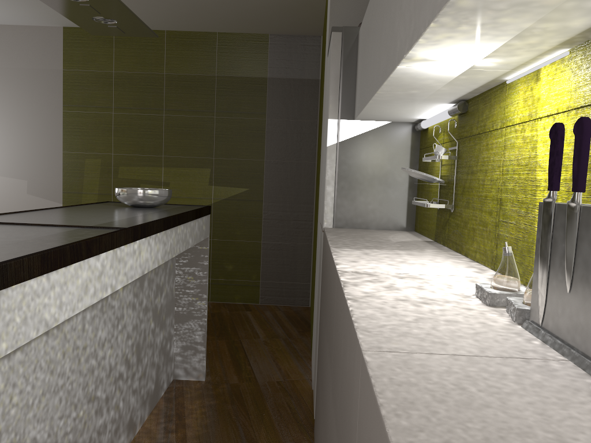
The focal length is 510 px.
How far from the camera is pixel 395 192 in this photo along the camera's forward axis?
2.59 metres

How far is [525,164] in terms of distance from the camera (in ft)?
4.28

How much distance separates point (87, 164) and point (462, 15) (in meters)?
4.99

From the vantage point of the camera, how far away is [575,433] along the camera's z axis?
52 centimetres

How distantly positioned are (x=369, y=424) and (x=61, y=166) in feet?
17.5

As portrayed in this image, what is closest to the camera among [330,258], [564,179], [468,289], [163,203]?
[564,179]

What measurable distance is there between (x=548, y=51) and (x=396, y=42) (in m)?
0.38

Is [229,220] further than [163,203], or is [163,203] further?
[229,220]

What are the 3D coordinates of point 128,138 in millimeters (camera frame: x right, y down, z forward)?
(-1708, -853, 5233)

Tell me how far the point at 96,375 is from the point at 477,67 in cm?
179

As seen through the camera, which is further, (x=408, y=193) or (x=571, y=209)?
(x=408, y=193)

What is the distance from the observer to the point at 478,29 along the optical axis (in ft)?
3.25

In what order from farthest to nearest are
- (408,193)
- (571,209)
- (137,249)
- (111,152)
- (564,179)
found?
(111,152), (408,193), (137,249), (564,179), (571,209)

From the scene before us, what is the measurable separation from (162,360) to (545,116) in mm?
2523

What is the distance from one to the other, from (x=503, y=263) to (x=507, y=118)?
54cm

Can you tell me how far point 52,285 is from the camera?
125 centimetres

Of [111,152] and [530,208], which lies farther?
[111,152]

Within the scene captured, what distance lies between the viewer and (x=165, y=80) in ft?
17.0

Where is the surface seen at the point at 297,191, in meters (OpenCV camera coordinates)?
(0.02, -0.31, 5.23)

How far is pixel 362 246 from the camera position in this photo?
6.35 feet

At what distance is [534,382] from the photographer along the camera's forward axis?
2.13 feet

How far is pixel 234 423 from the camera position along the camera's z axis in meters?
2.76

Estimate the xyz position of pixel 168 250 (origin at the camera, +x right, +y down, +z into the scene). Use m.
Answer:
(-0.57, 0.13, 2.30)
